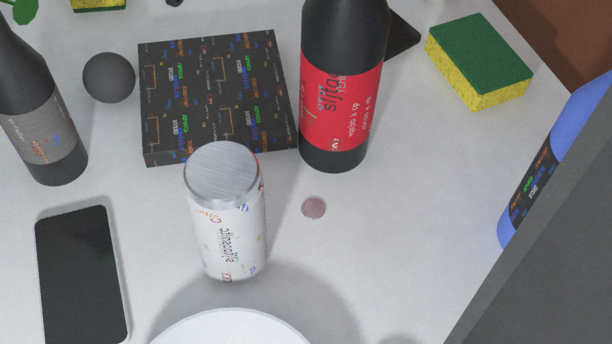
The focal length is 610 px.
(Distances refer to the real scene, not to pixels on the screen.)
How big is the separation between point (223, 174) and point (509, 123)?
378 mm

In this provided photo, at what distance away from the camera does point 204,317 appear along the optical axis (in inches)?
20.44

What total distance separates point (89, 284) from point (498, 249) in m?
0.39

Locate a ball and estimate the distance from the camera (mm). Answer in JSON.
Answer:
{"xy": [108, 78], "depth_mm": 651}

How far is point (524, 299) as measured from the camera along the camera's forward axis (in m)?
0.27

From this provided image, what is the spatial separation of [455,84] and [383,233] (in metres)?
0.22

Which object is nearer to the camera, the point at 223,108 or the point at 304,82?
the point at 304,82

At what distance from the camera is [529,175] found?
531 mm

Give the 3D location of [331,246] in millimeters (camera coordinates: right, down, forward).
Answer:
(25, 73, 600)

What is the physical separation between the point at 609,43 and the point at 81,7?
0.64 metres

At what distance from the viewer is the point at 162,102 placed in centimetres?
66.5

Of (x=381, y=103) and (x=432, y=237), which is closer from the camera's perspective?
(x=432, y=237)

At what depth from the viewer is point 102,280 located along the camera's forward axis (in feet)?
1.85

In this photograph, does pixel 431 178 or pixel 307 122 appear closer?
pixel 307 122

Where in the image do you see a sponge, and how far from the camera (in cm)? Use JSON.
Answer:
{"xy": [477, 62], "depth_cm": 69.5}

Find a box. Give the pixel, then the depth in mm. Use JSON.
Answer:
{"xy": [213, 95], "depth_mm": 672}

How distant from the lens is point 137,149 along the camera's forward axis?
659 millimetres

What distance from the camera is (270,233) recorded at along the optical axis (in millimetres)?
606

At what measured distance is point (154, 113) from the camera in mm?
656

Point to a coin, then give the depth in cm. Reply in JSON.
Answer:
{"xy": [313, 208], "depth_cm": 62.1}

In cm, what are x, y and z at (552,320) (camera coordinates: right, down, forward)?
(10.6, 6.4, 26.1)
